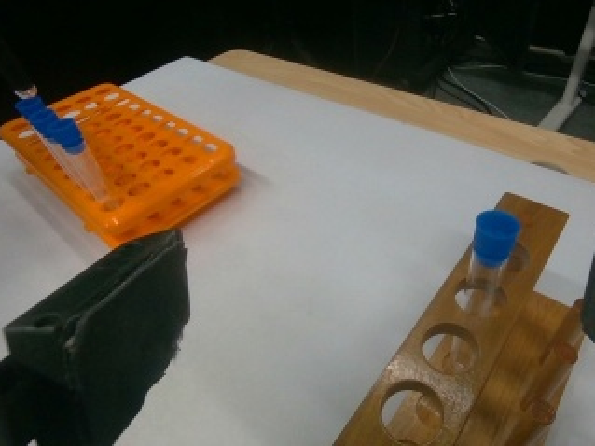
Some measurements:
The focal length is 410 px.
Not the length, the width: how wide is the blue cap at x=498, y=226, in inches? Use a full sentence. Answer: The blue cap at x=498, y=226 has a width of 0.6 in.
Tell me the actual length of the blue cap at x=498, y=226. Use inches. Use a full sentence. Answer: The true length of the blue cap at x=498, y=226, not its pixel size, is 0.9 in.
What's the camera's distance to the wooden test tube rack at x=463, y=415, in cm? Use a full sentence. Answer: The distance between the lens and the wooden test tube rack at x=463, y=415 is 14.5 cm.
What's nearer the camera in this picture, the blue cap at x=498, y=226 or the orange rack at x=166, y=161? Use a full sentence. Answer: Of the blue cap at x=498, y=226 and the orange rack at x=166, y=161, the shallower in depth is the blue cap.
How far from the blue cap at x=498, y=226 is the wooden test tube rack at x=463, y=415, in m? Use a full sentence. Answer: The wooden test tube rack at x=463, y=415 and the blue cap at x=498, y=226 are 0.070 m apart.
